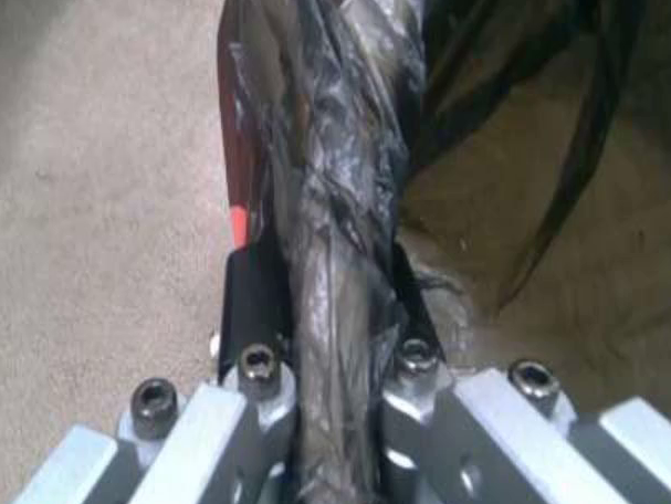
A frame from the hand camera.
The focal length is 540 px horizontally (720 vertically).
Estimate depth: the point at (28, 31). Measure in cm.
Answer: 53.6 centimetres
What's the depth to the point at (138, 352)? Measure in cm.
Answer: 46.1 centimetres
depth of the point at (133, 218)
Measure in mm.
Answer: 511 millimetres
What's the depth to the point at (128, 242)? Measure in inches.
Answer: 19.7 inches
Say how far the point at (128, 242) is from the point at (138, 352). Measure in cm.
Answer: 8.7 centimetres
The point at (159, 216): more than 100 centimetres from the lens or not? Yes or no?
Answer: no
